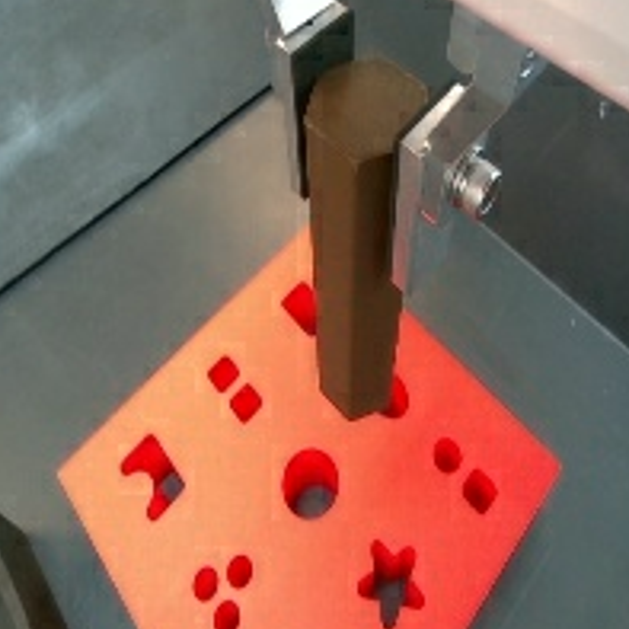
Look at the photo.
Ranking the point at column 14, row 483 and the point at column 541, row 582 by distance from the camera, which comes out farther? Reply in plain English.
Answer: The point at column 14, row 483, it's more distant.
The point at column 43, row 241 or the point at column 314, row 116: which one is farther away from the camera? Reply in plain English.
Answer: The more distant is the point at column 43, row 241.
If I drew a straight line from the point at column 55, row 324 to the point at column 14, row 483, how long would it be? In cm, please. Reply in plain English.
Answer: 10.8cm
